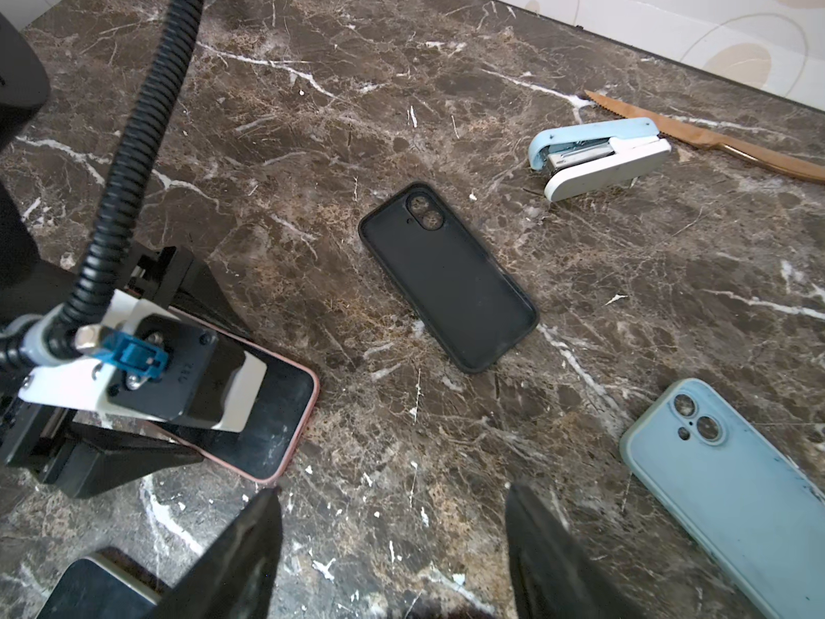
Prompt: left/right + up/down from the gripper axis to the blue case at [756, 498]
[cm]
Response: 22 centimetres to the right, 10 centimetres down.

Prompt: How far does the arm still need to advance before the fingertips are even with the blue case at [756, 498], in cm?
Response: Approx. 7 centimetres.

